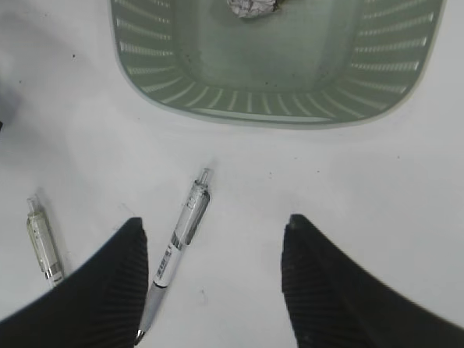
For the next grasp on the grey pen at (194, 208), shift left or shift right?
Left.
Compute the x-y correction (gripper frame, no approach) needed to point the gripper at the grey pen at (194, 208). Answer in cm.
1.1 centimeters to the left, 8.4 centimeters down.
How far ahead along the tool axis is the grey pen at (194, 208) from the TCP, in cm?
13.6 centimeters.
